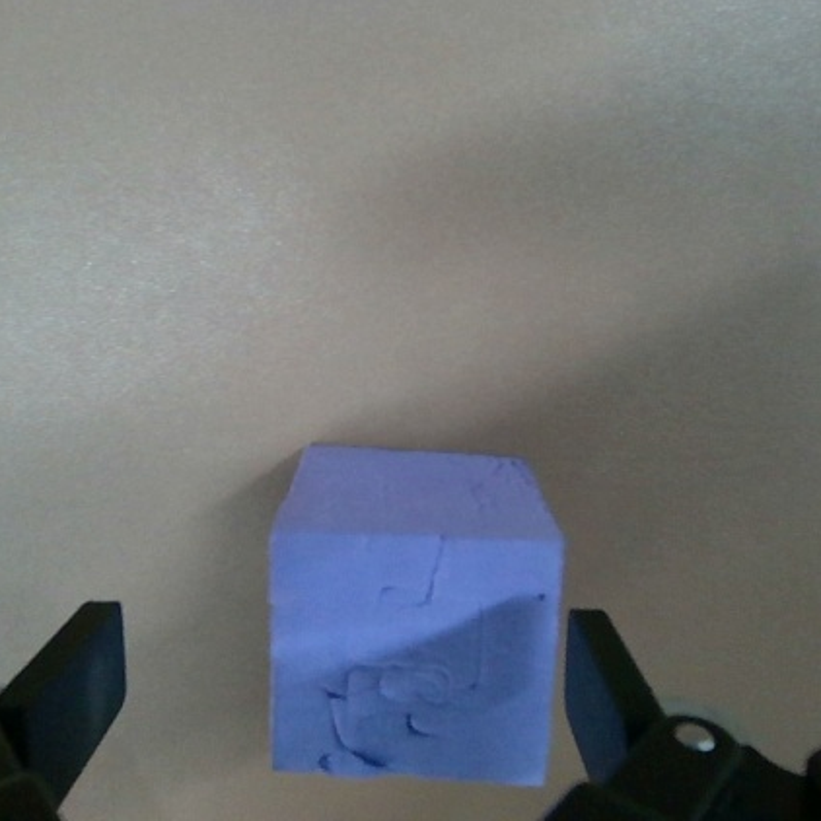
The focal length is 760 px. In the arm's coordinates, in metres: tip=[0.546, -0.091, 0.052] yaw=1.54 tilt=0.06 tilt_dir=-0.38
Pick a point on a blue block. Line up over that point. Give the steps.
Blue block: pixel (415, 559)
Going straight down, the gripper lands at: (345, 647)
Offset right in the picture ≈ 0.015 m
Offset up in the picture ≈ 0.020 m
Picture right, in the arm's axes = (cos(yaw), sin(yaw)) = (cos(1.54), sin(1.54)) = (0.031, 1.000)
Picture up, in the arm's axes = (-sin(yaw), cos(yaw)) = (-1.000, 0.031)
Move = offset right × picture right + offset up × picture up = 0.015 × (0.031, 1.000) + 0.020 × (-1.000, 0.031) = (-0.020, 0.016) m
Target = tip + move = (0.546, -0.091) + (-0.020, 0.016) = (0.526, -0.075) m
Length of the move = √((-0.020)² + 0.016²) = 0.026 m
Lined up already (within 0.02 m)? 0.026 ≥ 0.02, so no
